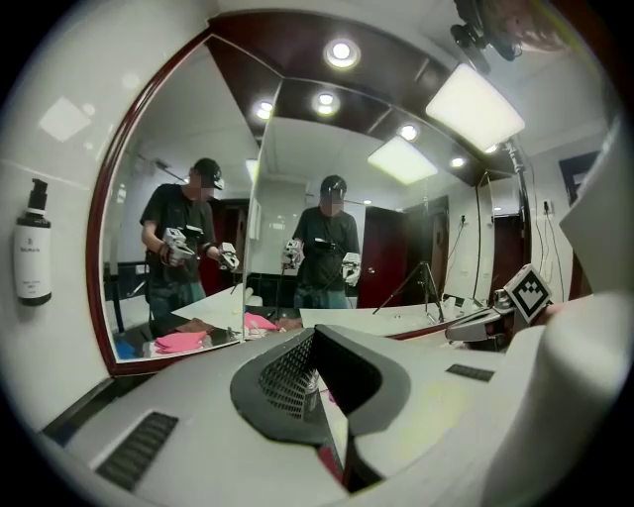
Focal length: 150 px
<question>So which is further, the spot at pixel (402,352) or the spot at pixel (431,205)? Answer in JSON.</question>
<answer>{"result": "spot at pixel (431,205)"}</answer>
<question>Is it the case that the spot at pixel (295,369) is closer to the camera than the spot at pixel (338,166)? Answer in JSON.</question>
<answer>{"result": true}</answer>
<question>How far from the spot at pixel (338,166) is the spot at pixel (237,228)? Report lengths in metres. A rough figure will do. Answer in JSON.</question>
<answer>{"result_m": 1.7}</answer>
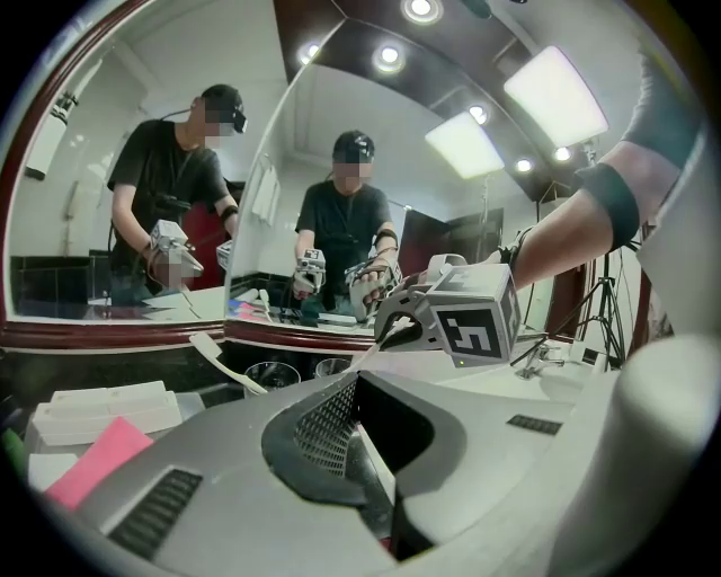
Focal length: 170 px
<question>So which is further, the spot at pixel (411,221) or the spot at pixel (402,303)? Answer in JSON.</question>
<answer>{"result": "spot at pixel (411,221)"}</answer>
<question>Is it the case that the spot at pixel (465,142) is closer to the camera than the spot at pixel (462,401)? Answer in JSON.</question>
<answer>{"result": false}</answer>
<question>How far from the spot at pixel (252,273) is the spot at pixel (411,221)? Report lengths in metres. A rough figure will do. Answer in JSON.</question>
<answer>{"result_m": 1.7}</answer>
